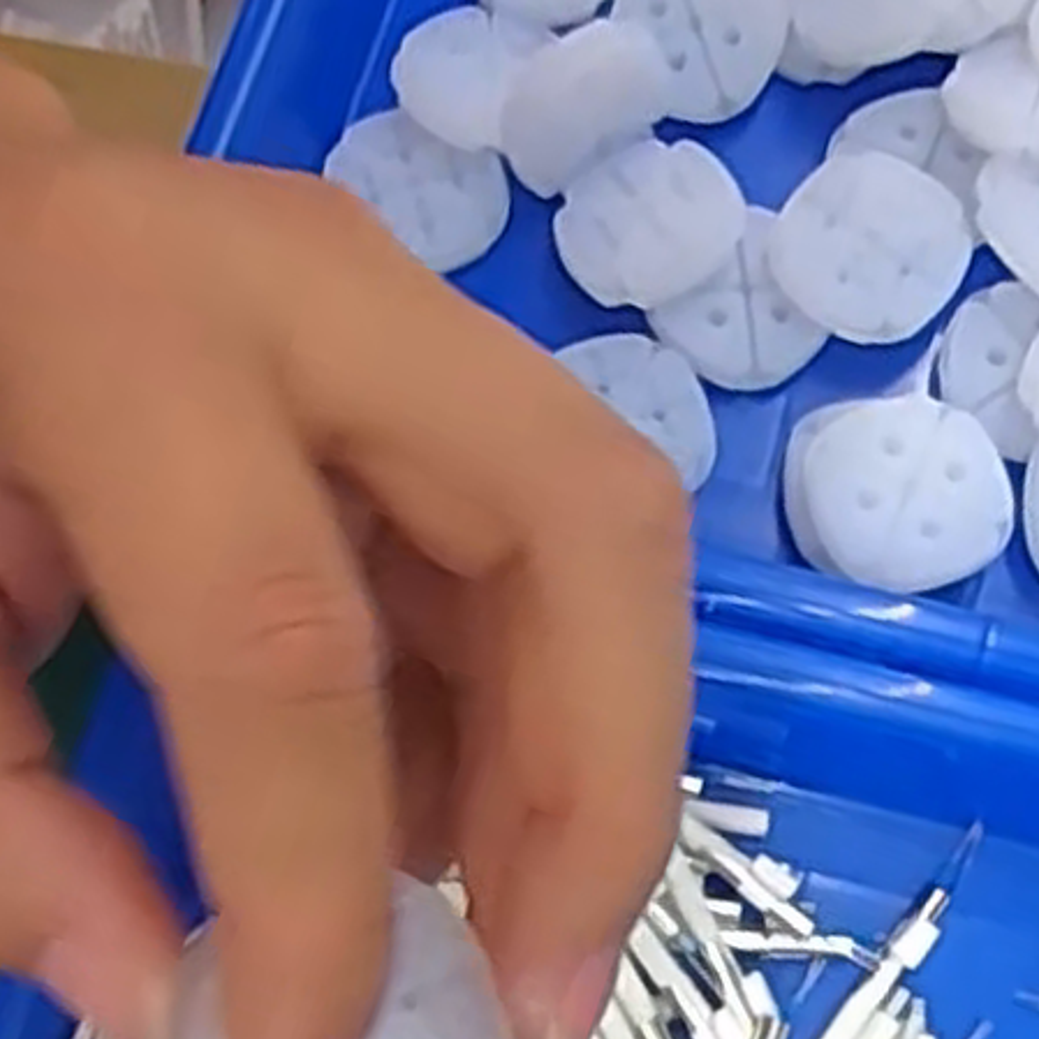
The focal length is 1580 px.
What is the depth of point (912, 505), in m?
0.284
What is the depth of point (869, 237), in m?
0.300
